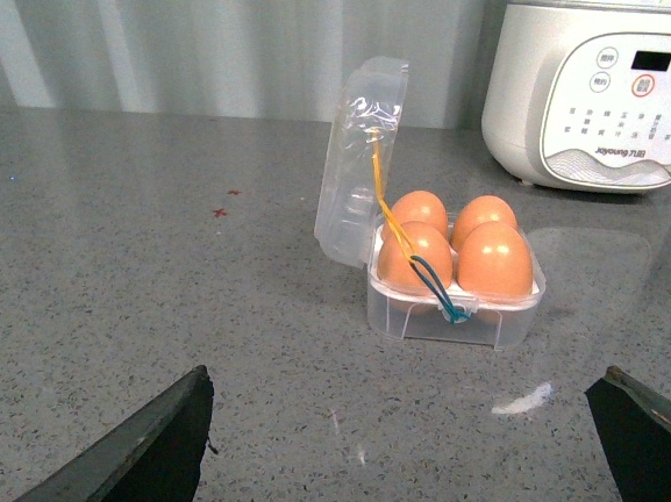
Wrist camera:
[request] How much left-right adjustment before the fingers are lined up with the egg near (485, 208)? Give it in centimetres.
[reply] 6.9 cm right
[request] How far in the gripper's pointing direction does the egg near (485, 208) lie beyond the fingertips? Give it in centimetres.
[reply] 19.4 cm
